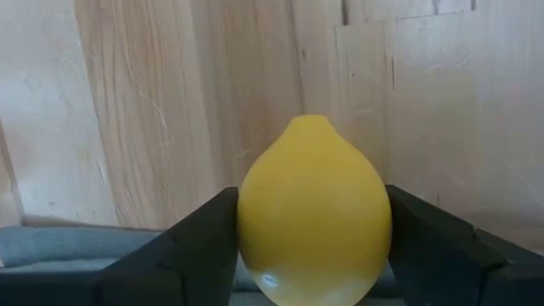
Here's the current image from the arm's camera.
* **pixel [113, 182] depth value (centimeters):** 13.4
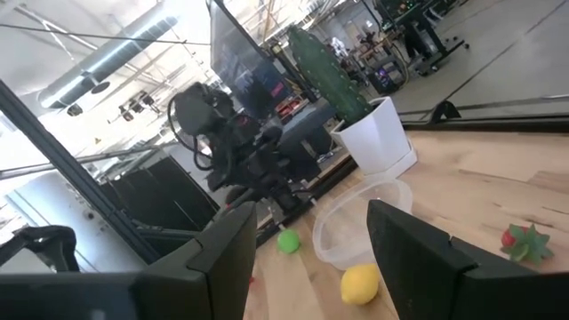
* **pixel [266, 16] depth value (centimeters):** 479.6
